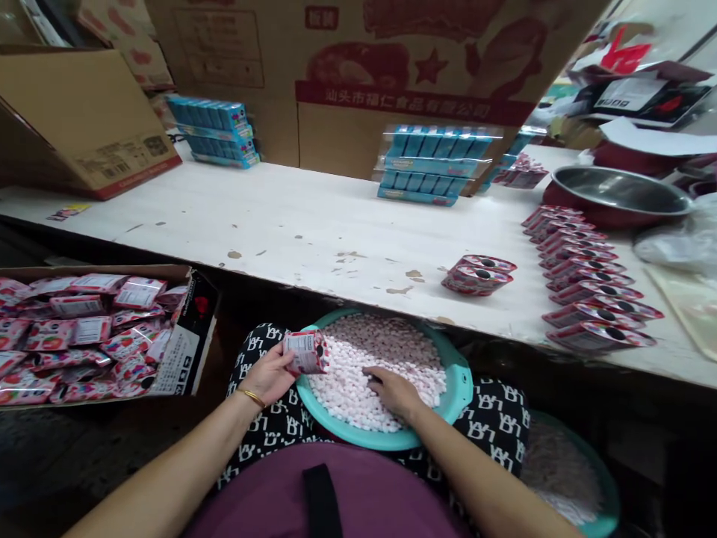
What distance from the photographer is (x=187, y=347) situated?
1.361 feet

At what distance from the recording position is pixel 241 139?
2.237 feet

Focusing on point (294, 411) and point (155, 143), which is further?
point (155, 143)

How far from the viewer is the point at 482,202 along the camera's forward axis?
741mm

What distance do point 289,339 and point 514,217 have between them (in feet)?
2.33

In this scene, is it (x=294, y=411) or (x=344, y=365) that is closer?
(x=294, y=411)

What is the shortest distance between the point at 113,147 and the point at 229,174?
282 mm

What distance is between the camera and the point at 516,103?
0.54 m

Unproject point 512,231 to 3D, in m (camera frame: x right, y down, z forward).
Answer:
(0.384, -0.127, 0.649)

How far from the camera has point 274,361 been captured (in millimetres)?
357

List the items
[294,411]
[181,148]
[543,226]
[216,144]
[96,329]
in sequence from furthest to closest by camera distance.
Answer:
[181,148], [216,144], [543,226], [96,329], [294,411]

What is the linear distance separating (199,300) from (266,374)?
26.5 cm

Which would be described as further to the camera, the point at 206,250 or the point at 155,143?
the point at 155,143

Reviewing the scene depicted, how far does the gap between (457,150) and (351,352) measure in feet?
2.11

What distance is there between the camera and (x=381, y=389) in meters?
0.43

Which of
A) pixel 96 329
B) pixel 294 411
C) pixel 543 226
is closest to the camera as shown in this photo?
pixel 294 411

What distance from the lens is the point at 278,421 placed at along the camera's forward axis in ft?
1.13

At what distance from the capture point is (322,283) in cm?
44.7

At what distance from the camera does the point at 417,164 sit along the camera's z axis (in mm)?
608

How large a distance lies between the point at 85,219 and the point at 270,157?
57.3cm

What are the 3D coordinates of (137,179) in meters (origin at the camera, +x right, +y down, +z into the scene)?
(-0.660, -0.353, 0.637)

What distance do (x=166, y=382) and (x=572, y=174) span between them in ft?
3.65

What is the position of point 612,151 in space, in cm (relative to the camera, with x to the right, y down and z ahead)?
(88.3, -54.8, 94.5)
